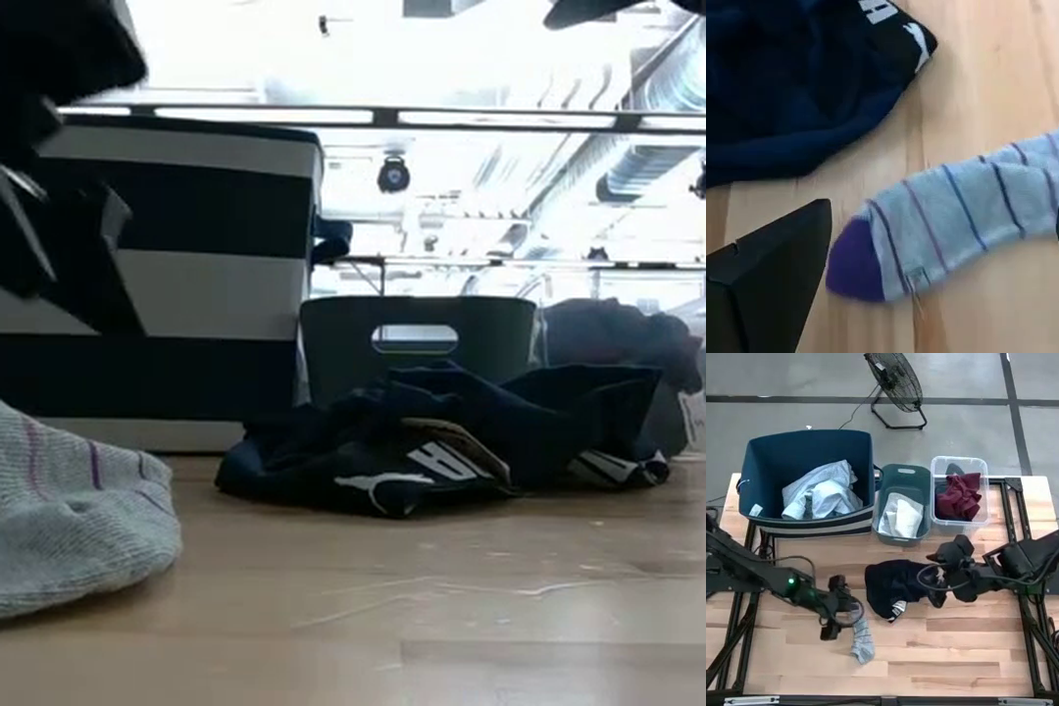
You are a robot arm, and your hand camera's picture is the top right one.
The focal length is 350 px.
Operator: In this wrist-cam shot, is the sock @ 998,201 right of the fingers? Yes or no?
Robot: yes
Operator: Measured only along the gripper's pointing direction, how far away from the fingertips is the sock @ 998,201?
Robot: approximately 85 mm
